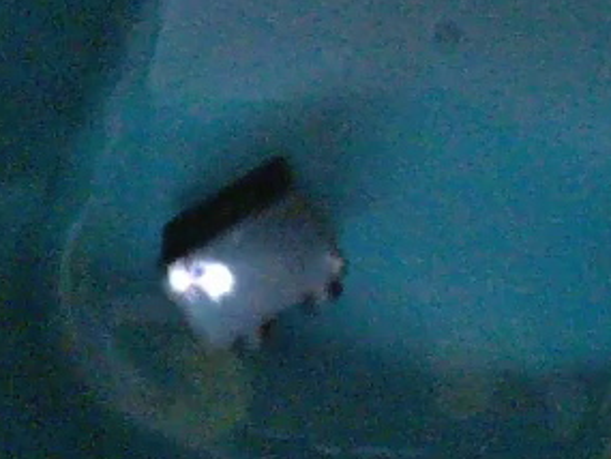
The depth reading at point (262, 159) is 19.1 centimetres.
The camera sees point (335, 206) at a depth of 19.1 centimetres.
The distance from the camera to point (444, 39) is 18.9 centimetres.
